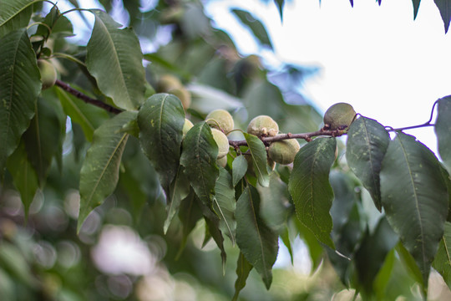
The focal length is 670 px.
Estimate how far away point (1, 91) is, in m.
0.575
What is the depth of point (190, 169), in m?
0.522
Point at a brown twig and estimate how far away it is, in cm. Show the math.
Pixel: (292, 136)
Edges: (229, 143), (345, 131)
Apparent size = sqrt((345 - 229)^2 + (143 - 131)^2) = 117 px
True size ≈ 9.7 cm
Depth = focal length * true size / apparent size = 670 * 9.7 / 117 = 55.5 cm
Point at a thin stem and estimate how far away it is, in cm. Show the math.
Pixel: (87, 98)
Edges: (55, 82), (119, 113)
Apparent size = sqrt((119 - 55)^2 + (113 - 82)^2) = 71 px
True size ≈ 7.1 cm
Depth = focal length * true size / apparent size = 670 * 7.1 / 71 = 67.0 cm
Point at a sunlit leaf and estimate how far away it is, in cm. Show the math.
Pixel: (415, 198)
Edges: (402, 133), (427, 285)
Apparent size = sqrt((427 - 402)^2 + (285 - 133)^2) = 154 px
True size ≈ 11.0 cm
Depth = focal length * true size / apparent size = 670 * 11.0 / 154 = 47.9 cm
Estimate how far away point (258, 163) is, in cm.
53.7
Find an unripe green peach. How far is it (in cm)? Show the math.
Pixel: (263, 126)
Edges: (247, 125), (278, 127)
Apparent size = sqrt((278 - 247)^2 + (127 - 125)^2) = 31 px
True size ≈ 2.7 cm
Depth = focal length * true size / apparent size = 670 * 2.7 / 31 = 58.4 cm
